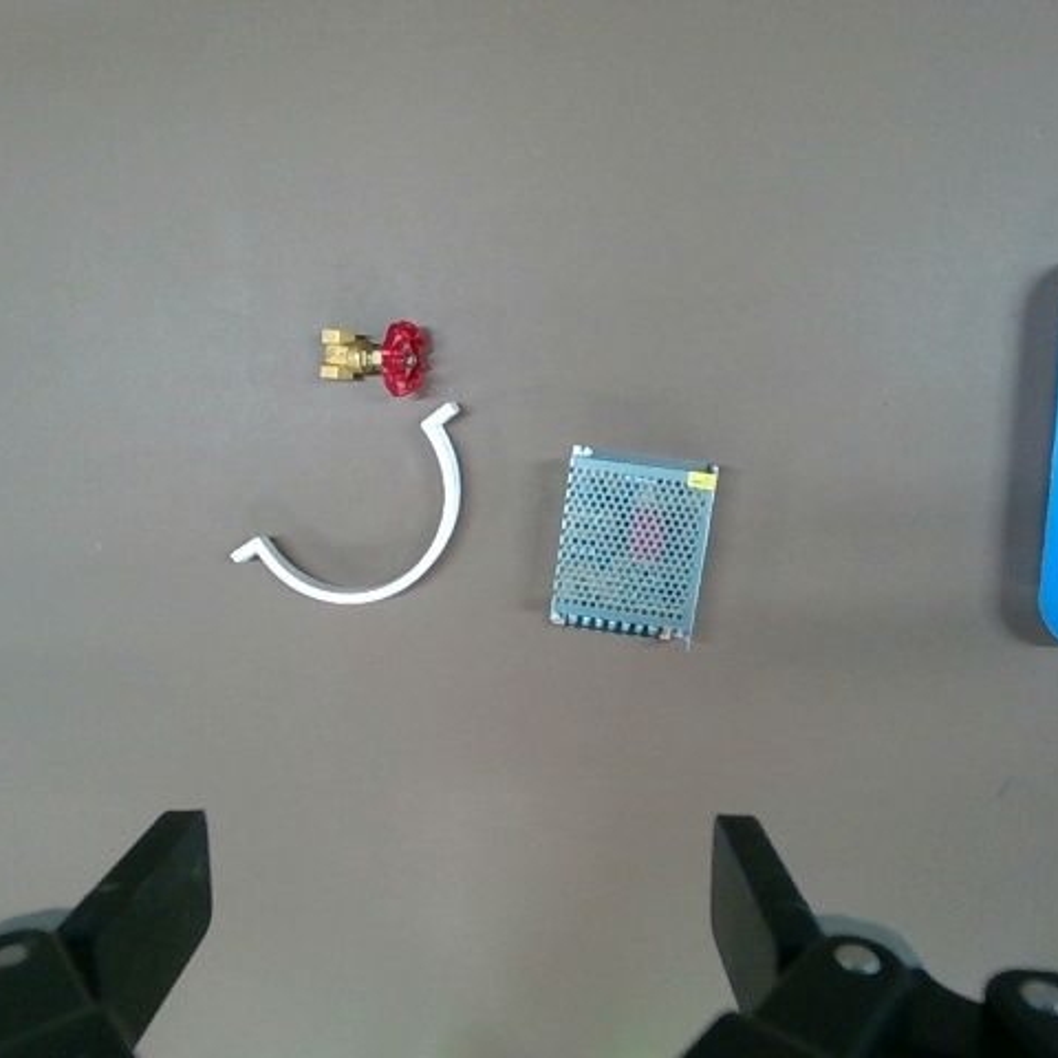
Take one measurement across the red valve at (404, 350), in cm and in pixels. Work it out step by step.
Physical size ≈ 4.9 cm
Edges: (404, 322), (404, 395)
Size in pixels = 395 − 322 = 73 px
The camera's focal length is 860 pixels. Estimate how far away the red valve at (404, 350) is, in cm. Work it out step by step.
Depth = focal length × physical size ÷ size in pixels = 860 × 4.9 ÷ 73 = 57.7 cm
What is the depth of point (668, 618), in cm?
59.3
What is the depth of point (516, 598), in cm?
63.5
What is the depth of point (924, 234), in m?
0.575
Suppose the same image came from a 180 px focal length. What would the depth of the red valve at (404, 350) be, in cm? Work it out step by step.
Depth = focal length × physical size ÷ size in pixels = 180 × 4.9 ÷ 73 = 12.1 cm
